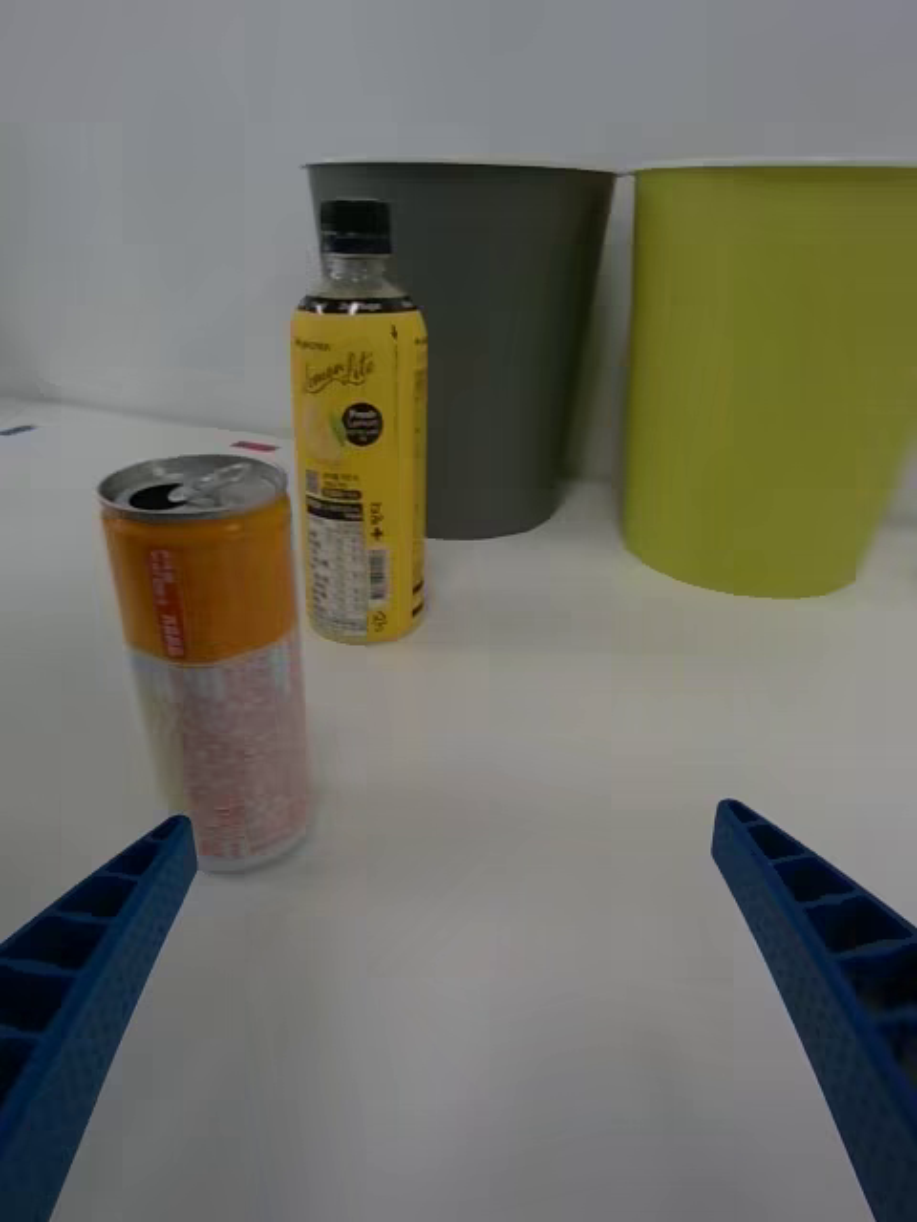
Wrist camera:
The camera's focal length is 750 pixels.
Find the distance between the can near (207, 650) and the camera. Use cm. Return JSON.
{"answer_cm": 21.1}
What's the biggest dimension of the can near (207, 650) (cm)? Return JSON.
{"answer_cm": 13.7}
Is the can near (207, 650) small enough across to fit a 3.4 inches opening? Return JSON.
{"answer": true}
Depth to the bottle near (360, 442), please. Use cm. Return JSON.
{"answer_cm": 33.9}
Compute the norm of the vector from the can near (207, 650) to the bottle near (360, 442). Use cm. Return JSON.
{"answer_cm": 15.7}
